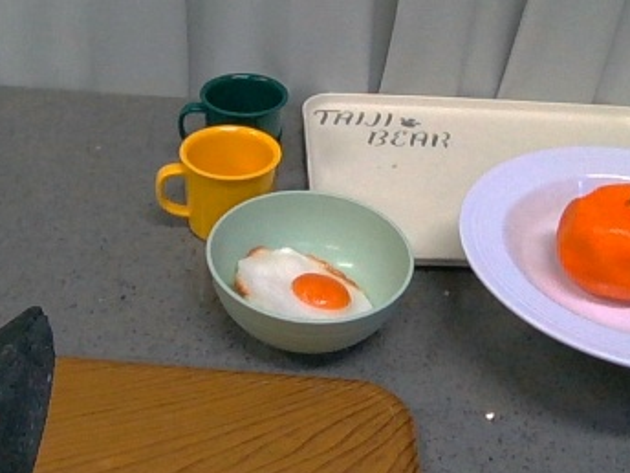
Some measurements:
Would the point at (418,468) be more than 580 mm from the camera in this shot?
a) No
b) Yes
a) No
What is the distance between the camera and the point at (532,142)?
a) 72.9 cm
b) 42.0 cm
a) 72.9 cm
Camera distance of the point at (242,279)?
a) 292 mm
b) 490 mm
b) 490 mm
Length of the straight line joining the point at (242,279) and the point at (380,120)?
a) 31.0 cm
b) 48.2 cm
a) 31.0 cm
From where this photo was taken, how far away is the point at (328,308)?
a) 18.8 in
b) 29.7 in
a) 18.8 in
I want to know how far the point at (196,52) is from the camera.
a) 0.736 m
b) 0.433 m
a) 0.736 m
